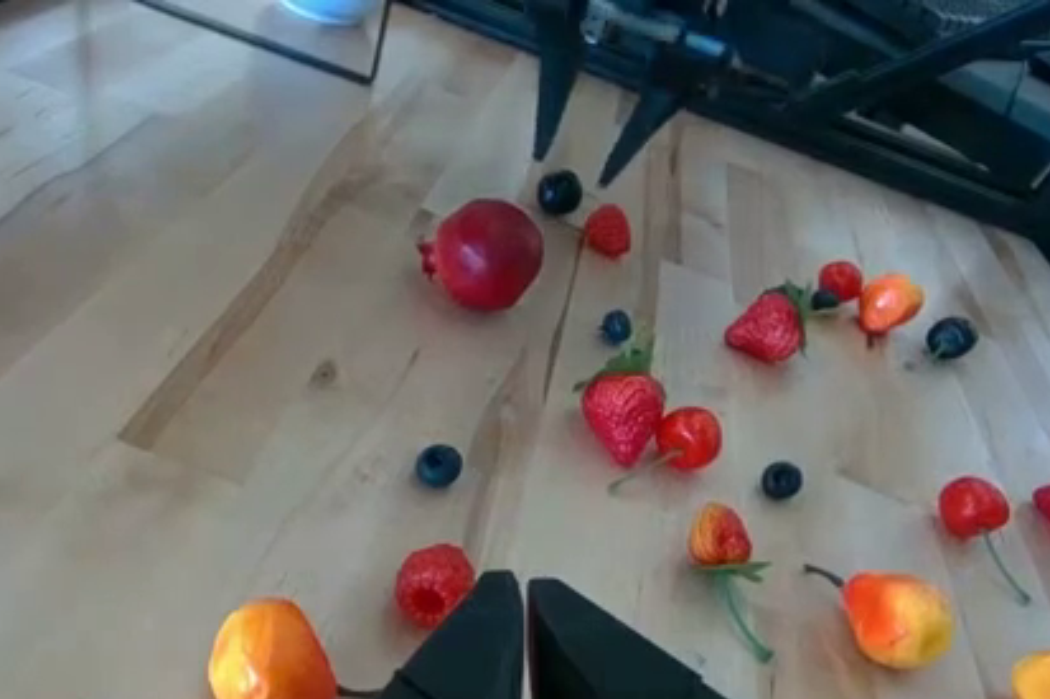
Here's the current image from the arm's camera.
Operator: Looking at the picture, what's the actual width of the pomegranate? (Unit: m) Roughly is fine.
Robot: 0.05
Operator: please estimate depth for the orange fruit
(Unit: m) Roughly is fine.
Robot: 0.20
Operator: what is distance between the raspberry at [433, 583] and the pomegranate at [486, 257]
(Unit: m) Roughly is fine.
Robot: 0.17
